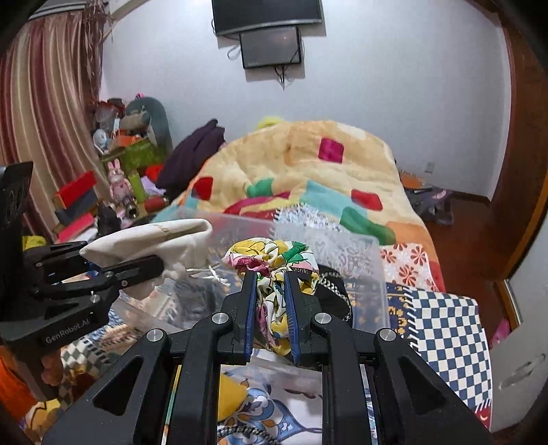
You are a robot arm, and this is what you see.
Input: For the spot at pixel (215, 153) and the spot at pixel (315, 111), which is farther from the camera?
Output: The spot at pixel (315, 111)
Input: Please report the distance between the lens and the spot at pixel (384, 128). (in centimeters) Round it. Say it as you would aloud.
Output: One hundred twenty-four centimetres
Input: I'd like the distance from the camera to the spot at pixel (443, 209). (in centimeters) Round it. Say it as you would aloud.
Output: One hundred nine centimetres
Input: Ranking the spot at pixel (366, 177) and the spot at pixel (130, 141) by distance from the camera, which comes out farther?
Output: The spot at pixel (130, 141)
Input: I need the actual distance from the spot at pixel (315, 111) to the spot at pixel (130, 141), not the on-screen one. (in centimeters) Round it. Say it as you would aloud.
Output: One hundred forty centimetres
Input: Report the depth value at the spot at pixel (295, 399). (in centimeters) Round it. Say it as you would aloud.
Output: Fourteen centimetres
